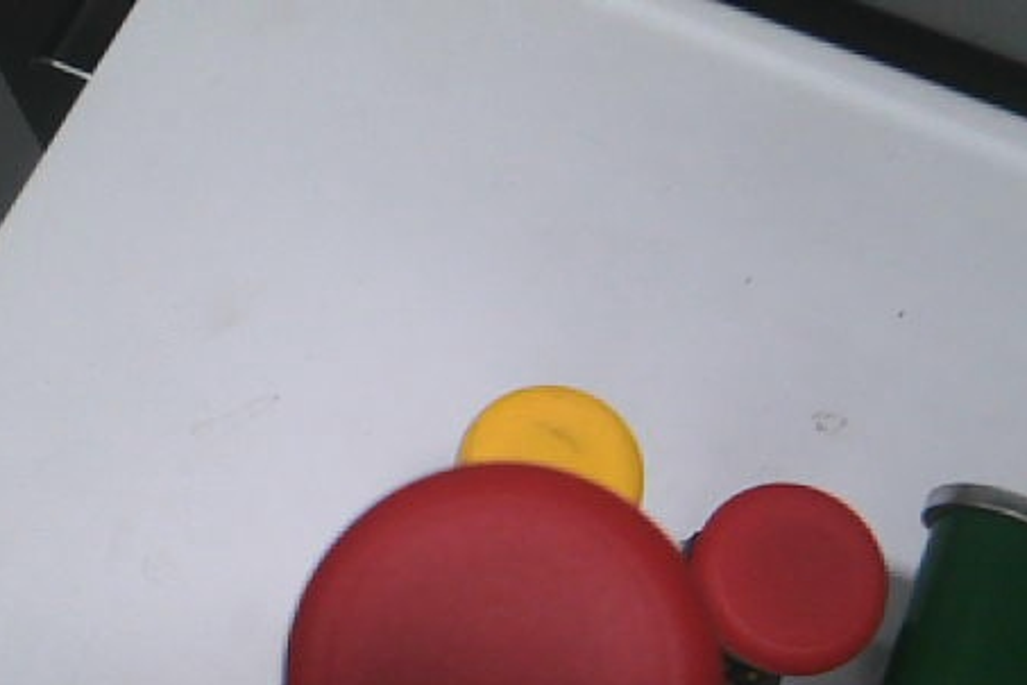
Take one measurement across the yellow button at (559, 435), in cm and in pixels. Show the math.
True size ≈ 3.3 cm
Endpoints: (479, 417), (640, 454)
Size in pixels = √((640 − 479)² + (454 − 417)²) = 165 px
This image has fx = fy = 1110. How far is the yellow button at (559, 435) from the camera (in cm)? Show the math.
Distance = focal length × true size / size in pixels = 1110 × 3.3 / 165 = 22.2 cm
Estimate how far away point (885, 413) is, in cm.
31.1
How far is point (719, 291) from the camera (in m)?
0.319
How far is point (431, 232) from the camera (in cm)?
32.0
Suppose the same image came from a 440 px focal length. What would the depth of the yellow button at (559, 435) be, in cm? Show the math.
Distance = focal length × true size / size in pixels = 440 × 3.3 / 165 = 8.8 cm
